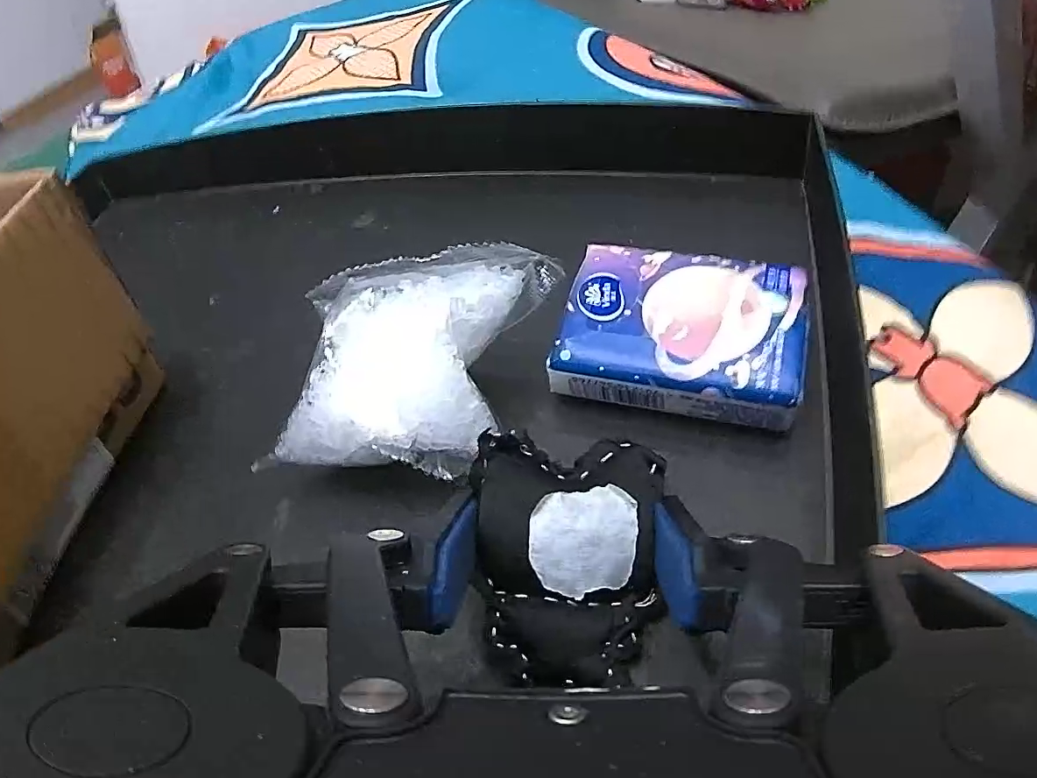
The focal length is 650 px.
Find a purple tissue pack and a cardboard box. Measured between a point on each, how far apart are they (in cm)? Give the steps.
Purple tissue pack: at (696, 335), depth: about 17.2 cm
Cardboard box: at (24, 363), depth: about 13.9 cm
Offset across the image: about 19.0 cm
Depth offset = 17.2 - 13.9 = 3.3 cm
Total distance = sqrt(offset across the image^2 + depth offset^2) = sqrt(19.0^2 + 3.3^2) = 19.3 cm
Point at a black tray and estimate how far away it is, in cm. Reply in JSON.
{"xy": [220, 264], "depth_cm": 25.7}
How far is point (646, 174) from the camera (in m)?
0.26
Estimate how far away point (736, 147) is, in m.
0.24
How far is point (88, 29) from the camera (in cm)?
170.4
